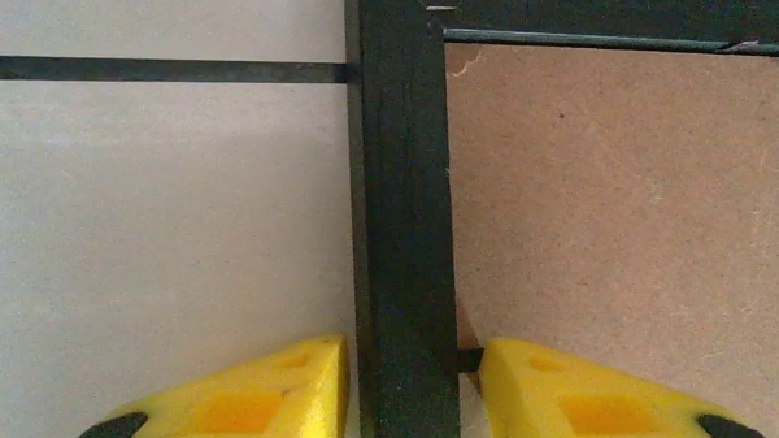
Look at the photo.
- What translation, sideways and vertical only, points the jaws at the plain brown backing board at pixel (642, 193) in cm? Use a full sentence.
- Aligning the claw with the plain brown backing board at pixel (642, 193) in the gripper's own frame takes 4.9 centimeters to the right and 1.8 centimeters up.
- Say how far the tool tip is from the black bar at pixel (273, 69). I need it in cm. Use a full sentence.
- The straight-line distance between the gripper tips and the black bar at pixel (273, 69) is 6.0 centimeters.
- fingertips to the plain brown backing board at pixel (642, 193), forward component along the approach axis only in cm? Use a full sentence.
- Along the gripper's pointing direction, the plain brown backing board at pixel (642, 193) lies ahead of the fingertips by 3.1 centimeters.
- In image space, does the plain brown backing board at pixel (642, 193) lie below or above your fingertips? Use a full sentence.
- In the frame, the plain brown backing board at pixel (642, 193) is above the fingertips.
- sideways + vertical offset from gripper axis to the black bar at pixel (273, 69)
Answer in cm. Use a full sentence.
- The sideways and vertical offset from the gripper's axis to the black bar at pixel (273, 69) is 2.7 centimeters to the left and 4.7 centimeters up.
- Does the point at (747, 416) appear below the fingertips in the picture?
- Yes.
